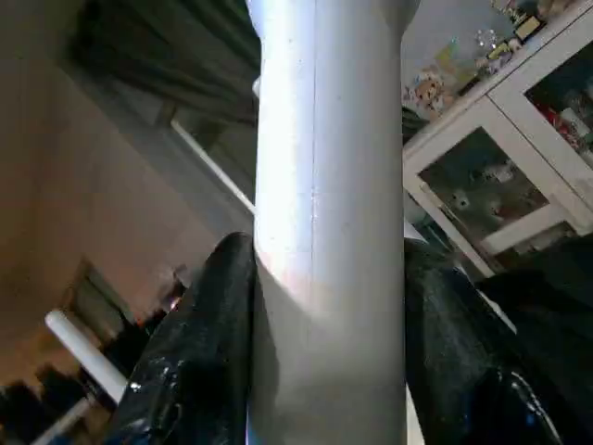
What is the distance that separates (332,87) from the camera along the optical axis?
0.09 m

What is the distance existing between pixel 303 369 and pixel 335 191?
0.133 feet

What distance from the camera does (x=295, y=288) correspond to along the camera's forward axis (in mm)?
83

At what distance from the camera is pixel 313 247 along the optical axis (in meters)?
0.08

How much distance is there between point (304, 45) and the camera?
0.10 m

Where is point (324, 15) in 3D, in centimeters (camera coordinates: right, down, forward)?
(0.7, -5.5, 9.5)

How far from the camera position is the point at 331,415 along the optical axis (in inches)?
3.00

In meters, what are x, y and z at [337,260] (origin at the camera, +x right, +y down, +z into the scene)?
(0.009, 0.008, 0.084)

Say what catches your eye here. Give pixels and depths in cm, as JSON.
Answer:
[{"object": "thick white leg", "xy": [324, 213], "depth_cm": 8.5}]

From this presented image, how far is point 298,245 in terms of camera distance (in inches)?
3.31

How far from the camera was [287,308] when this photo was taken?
0.271 ft

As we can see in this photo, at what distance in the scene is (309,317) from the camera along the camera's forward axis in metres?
0.08

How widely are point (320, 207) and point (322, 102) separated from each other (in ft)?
0.09
